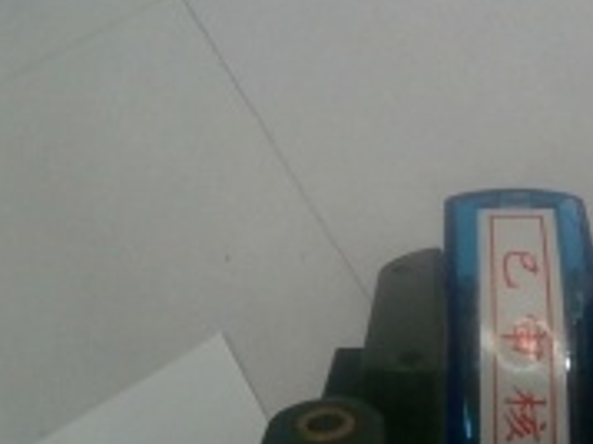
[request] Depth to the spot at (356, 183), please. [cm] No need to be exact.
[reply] Approx. 18 cm.
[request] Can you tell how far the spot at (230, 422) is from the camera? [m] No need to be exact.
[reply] Approx. 0.16 m.
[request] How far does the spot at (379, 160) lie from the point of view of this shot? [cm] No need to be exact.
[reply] Approx. 18 cm.
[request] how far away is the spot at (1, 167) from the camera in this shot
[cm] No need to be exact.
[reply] Approx. 21 cm.
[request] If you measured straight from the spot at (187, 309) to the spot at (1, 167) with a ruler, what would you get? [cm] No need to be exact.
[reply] Approx. 7 cm.
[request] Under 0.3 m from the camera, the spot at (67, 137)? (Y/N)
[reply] Y.
